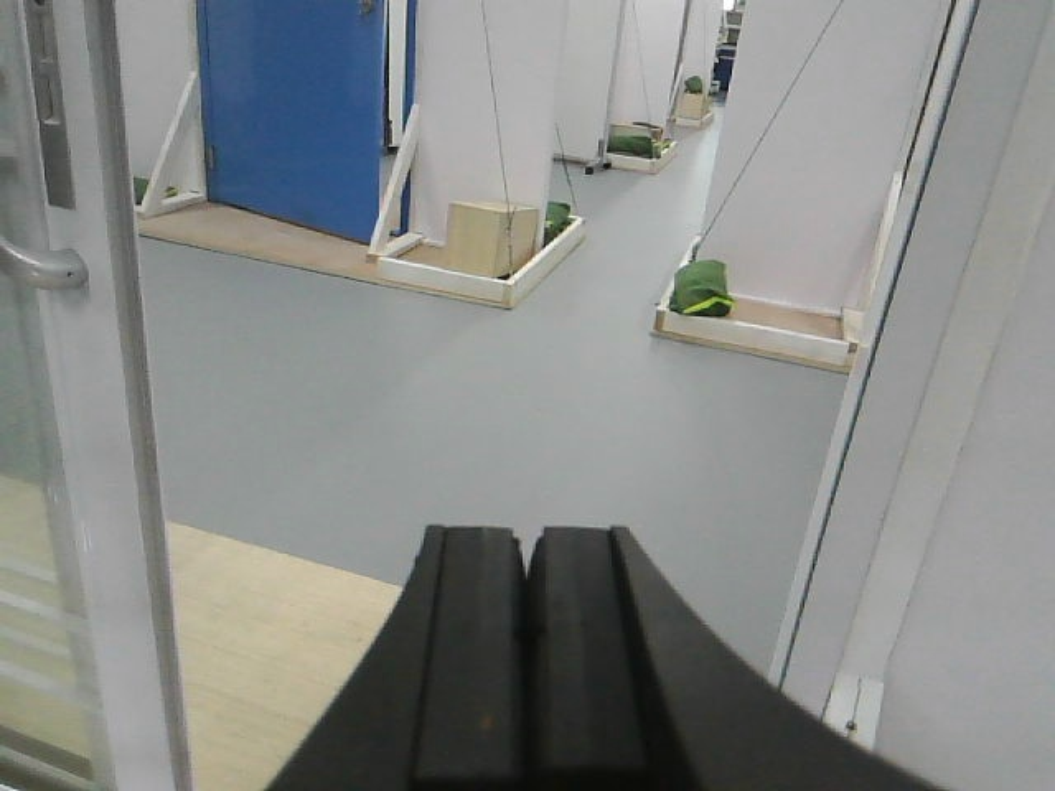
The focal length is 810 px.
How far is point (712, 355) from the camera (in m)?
2.69
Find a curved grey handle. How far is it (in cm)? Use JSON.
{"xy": [50, 271], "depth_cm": 63.4}
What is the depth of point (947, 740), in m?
0.58
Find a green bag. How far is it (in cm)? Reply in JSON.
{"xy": [701, 292], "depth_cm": 277.7}
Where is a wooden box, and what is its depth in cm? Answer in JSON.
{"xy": [478, 239], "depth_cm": 300.7}
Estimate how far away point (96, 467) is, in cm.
73.4
